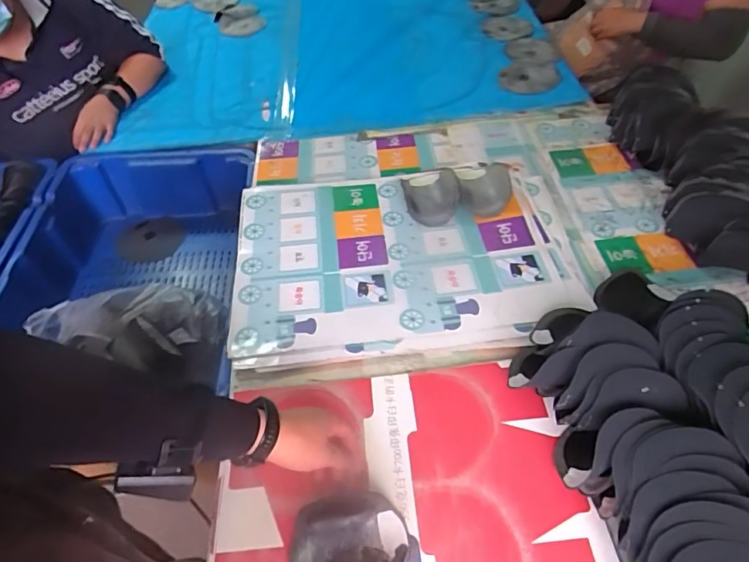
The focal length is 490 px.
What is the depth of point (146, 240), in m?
1.12
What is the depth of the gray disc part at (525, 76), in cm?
121.2
